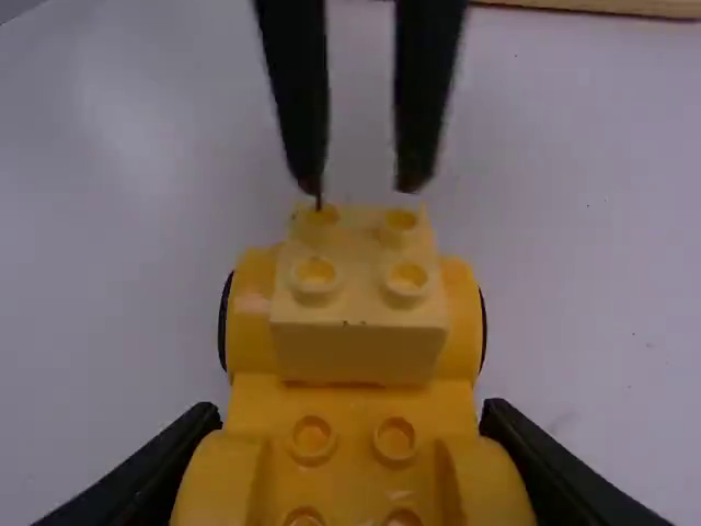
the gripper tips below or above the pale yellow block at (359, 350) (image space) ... below
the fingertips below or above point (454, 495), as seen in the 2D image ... above
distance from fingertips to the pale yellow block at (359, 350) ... 2.3 cm
